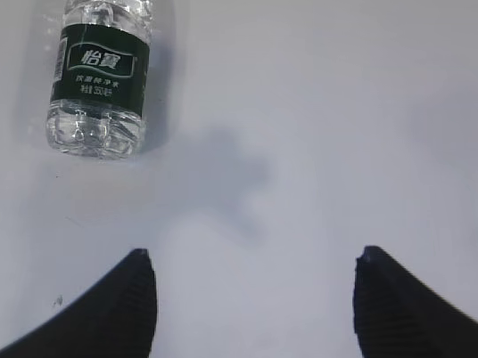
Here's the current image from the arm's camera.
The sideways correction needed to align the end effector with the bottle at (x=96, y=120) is 101 mm left.
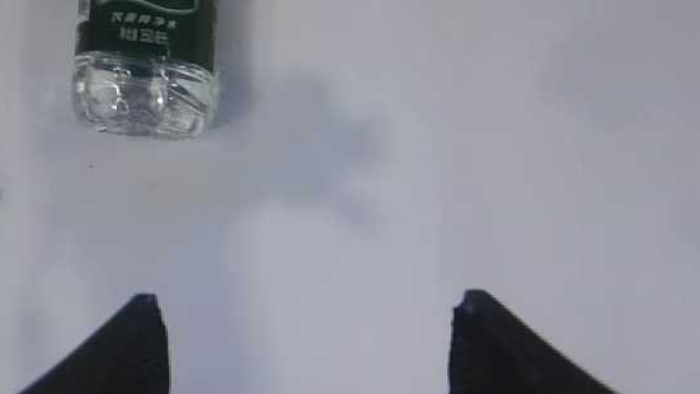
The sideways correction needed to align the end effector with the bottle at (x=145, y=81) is 66 mm left.
